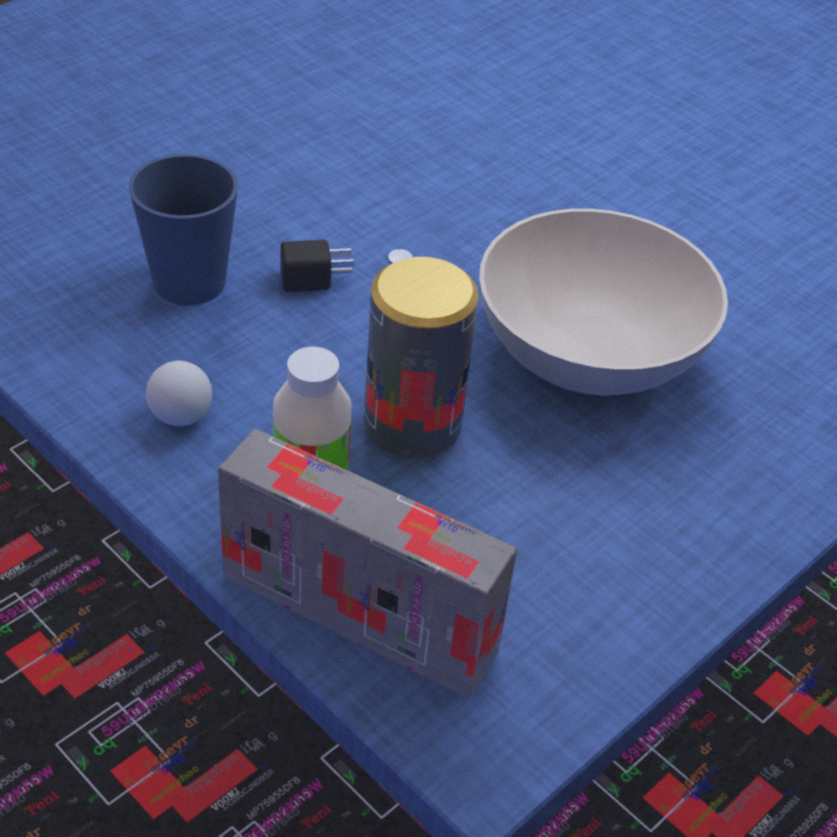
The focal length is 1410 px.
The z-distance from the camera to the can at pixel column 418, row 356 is 0.858 m.
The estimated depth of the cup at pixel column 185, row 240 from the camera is 0.967 m.
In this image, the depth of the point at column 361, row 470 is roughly 0.917 m.
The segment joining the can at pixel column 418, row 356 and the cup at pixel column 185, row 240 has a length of 0.211 m.
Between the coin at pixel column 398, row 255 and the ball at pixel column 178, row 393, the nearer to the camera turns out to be the ball.
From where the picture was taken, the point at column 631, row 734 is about 0.803 m away.
